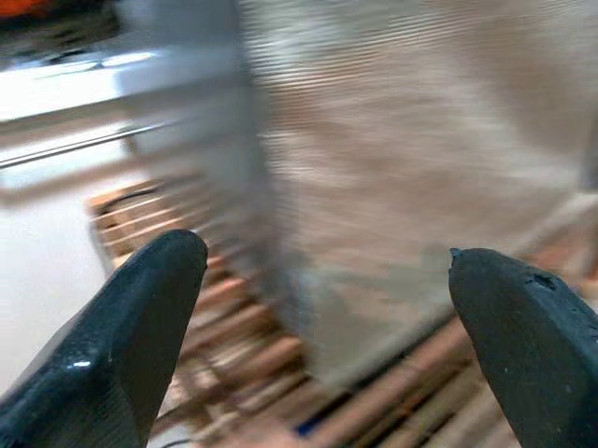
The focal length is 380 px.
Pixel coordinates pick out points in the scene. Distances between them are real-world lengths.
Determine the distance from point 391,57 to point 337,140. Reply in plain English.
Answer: Estimated: 4.7 centimeters.
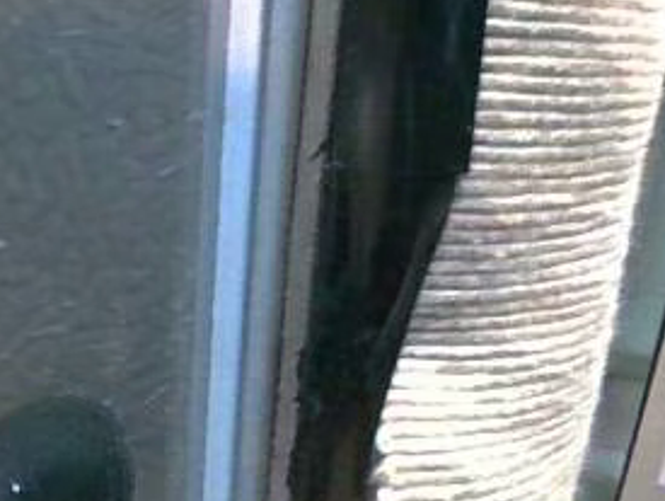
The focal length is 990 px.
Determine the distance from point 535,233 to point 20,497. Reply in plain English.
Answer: Estimated: 5.2 centimeters.
